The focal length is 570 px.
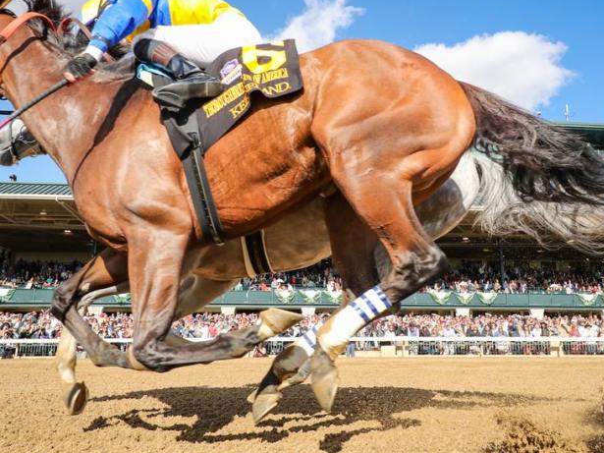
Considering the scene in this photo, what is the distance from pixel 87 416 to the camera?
5.42m

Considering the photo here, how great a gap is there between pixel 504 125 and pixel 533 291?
30.6 m

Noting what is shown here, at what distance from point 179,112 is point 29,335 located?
22.4 m

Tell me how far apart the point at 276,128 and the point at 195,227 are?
2.78ft

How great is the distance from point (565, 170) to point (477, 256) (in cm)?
3679

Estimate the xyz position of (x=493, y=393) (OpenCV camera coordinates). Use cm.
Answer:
(255, 222, 754)

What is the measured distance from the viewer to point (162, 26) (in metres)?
4.18

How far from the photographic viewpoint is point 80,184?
4019 millimetres

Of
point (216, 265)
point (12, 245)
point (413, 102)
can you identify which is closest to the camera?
point (413, 102)

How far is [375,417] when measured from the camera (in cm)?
506

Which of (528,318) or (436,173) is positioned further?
(528,318)

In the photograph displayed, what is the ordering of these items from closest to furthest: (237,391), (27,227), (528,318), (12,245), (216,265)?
(216,265), (237,391), (528,318), (27,227), (12,245)

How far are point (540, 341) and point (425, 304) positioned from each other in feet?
32.3

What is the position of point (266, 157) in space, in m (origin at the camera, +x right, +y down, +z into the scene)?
(-0.22, -0.43, 3.56)

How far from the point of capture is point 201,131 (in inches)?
145

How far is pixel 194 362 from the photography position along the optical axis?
11.5 feet

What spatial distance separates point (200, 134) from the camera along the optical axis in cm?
368

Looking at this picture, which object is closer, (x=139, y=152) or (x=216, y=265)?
(x=139, y=152)

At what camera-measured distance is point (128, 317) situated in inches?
1042

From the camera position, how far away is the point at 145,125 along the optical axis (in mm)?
3837

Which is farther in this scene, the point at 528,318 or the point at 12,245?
the point at 12,245

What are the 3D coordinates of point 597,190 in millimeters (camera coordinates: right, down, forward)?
(2200, -271, 4140)

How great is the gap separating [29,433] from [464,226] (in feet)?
91.9
